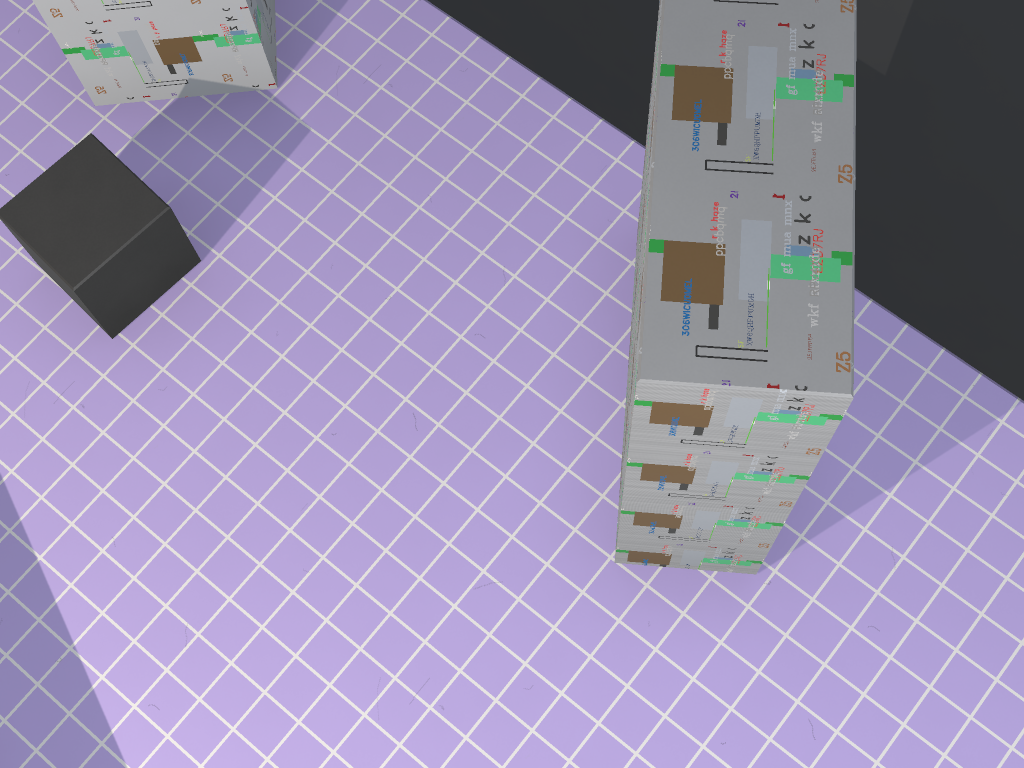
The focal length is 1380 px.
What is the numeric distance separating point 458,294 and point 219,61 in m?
0.154

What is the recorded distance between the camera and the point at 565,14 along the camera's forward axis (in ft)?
3.058

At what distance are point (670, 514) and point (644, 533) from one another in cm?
3.0

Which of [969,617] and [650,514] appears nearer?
[650,514]

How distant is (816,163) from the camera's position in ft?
1.292

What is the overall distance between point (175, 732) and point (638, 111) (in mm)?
577

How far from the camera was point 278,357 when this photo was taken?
1.995 ft

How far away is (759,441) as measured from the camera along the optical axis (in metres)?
0.409

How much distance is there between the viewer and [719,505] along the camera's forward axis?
476mm

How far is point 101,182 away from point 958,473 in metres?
0.379

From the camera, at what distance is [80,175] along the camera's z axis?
58.4cm

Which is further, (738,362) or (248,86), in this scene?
(248,86)

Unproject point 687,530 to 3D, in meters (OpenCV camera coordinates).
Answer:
(0.065, 0.054, 0.511)

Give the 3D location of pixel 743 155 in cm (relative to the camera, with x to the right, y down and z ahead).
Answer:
(6.6, -6.5, 39.6)

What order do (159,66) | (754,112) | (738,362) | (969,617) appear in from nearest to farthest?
(738,362) < (754,112) < (969,617) < (159,66)

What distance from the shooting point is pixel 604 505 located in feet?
1.897

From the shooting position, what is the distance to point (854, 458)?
0.581 meters
